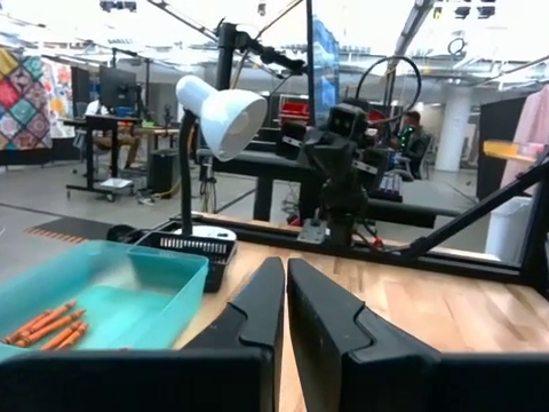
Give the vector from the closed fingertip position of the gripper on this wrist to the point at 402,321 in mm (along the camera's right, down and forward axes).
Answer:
(175, 142, 419)

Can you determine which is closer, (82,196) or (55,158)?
(82,196)

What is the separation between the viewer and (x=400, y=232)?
3.519 feet

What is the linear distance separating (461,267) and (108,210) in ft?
12.248

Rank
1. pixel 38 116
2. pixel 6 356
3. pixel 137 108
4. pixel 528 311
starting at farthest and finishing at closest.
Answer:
pixel 38 116 > pixel 137 108 > pixel 528 311 > pixel 6 356

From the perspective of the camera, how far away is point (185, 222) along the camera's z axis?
72.2cm

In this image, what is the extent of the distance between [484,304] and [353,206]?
0.272 meters

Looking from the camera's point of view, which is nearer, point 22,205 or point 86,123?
point 22,205

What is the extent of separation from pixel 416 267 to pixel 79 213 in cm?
365.0

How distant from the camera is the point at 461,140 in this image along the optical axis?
5053 millimetres

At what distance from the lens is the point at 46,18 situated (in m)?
5.244

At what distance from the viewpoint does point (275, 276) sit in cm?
9.0

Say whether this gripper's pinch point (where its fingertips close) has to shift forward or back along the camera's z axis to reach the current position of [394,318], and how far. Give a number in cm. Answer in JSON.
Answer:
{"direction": "forward", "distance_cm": 42.4}

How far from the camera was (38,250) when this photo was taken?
269.9cm

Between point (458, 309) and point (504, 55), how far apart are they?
5.381 m

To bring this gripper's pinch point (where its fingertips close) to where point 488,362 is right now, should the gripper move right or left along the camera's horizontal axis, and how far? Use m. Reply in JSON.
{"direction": "right", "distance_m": 0.017}

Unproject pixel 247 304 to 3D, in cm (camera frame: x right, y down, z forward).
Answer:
(-0.6, 2.0, 7.4)

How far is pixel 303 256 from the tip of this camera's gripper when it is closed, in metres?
0.639

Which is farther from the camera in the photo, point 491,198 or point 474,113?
point 474,113

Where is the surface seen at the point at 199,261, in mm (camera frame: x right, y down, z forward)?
(-104, 76, 505)

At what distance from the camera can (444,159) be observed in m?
5.139

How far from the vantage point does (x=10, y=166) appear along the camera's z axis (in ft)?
16.705

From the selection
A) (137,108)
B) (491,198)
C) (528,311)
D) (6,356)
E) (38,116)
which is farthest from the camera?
(38,116)

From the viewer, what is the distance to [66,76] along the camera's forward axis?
558.8 cm

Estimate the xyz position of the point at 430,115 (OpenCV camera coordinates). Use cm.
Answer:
(207.2, -121.2, 506.4)

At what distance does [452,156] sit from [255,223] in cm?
490.5

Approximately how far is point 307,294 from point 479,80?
225.91 inches
